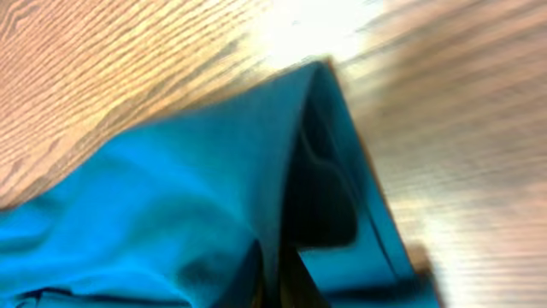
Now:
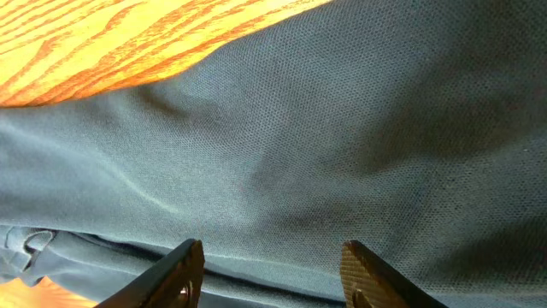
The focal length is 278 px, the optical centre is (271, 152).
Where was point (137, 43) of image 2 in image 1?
[67, 156]
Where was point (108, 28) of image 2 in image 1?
[50, 151]
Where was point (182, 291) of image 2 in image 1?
on the gripper
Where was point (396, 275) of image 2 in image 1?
on the gripper
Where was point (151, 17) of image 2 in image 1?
[71, 142]
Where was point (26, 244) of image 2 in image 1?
out of view
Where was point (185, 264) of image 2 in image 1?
on the gripper
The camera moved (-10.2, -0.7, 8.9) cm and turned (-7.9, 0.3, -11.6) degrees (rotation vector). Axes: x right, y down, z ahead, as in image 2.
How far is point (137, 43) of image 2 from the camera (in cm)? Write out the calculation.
Same point in image 1: (67, 156)
Lens distortion: small
Without the rotation = (67, 156) rotated by (7.9, -0.3, 11.6) degrees = (68, 75)
Parallax in x = 68 - 137 = -69 px
Pixels from centre = 68 - 271 = -203 px
Depth = (focal length * move right - pixels from centre * move ahead) / parallax = (278 * (-10.2) - (-203) * 8.9) / (-69) = (-2835.6 - (-1806.7)) / (-69) = -1028.9 / (-69) = 14.9 cm
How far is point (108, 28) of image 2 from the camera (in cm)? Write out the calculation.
Same point in image 1: (50, 151)
Lens distortion: small
Without the rotation = (50, 151) rotated by (7.9, -0.3, 11.6) degrees = (52, 67)
Parallax in x = 52 - 108 = -56 px
Pixels from centre = 52 - 271 = -219 px
Depth = (focal length * move right - pixels from centre * move ahead) / parallax = (278 * (-10.2) - (-219) * 8.9) / (-56) = (-2835.6 - (-1949.1)) / (-56) = -886.5 / (-56) = 15.8 cm
